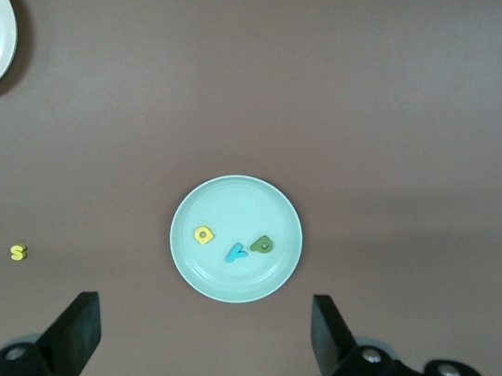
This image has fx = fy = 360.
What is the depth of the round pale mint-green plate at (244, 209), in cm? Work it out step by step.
Real span ≈ 19.7 cm
Edge pixels: (170, 239), (301, 239)
Apparent span = 301 - 170 = 131 px
Distance from the camera = focal length * real span / apparent span = 360 * 19.7 / 131 = 54.1 cm
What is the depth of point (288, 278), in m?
0.568
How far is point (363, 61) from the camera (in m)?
0.522
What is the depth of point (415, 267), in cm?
55.7
